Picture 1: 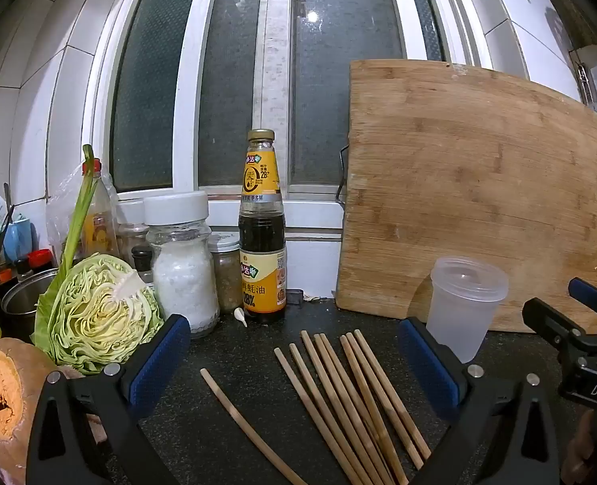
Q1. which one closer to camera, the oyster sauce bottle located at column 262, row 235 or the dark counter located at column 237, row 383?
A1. The dark counter

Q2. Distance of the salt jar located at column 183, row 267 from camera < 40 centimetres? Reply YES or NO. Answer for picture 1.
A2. YES

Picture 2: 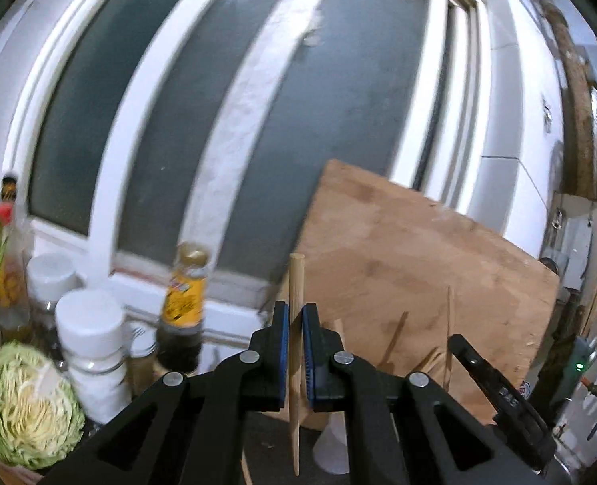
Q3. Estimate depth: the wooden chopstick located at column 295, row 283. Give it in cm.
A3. 11.5 centimetres

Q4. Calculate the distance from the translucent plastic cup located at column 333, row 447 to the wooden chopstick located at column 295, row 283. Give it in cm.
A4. 27.1 centimetres

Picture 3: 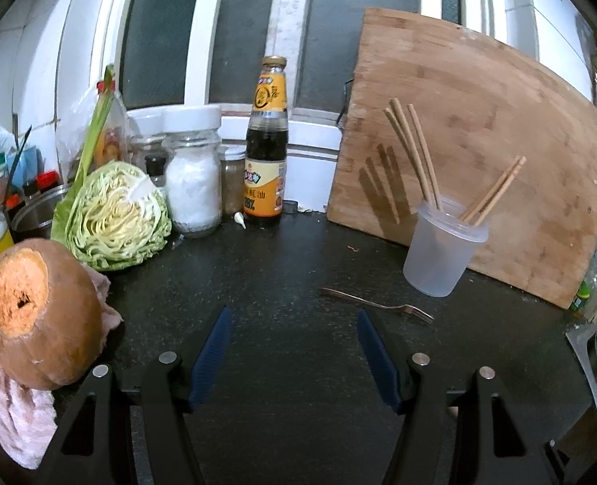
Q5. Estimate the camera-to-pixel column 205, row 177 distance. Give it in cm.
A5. 28.4 centimetres

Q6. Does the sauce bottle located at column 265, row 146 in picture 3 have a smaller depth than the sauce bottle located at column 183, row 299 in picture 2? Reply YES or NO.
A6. NO

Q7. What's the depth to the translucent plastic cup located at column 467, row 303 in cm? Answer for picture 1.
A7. 19.2 centimetres

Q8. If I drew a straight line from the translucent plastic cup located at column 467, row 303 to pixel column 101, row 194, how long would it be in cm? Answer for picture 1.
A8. 52.8 centimetres

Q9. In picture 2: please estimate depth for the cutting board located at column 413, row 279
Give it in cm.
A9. 30.2 centimetres

